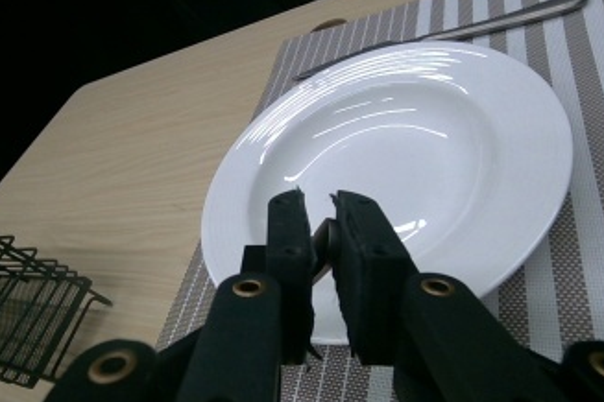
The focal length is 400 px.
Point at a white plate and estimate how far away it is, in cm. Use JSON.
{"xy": [423, 128], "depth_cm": 26.4}
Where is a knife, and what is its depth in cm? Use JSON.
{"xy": [562, 4], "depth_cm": 27.2}
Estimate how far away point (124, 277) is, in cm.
33.5
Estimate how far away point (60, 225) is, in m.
0.449
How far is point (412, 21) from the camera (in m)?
0.358
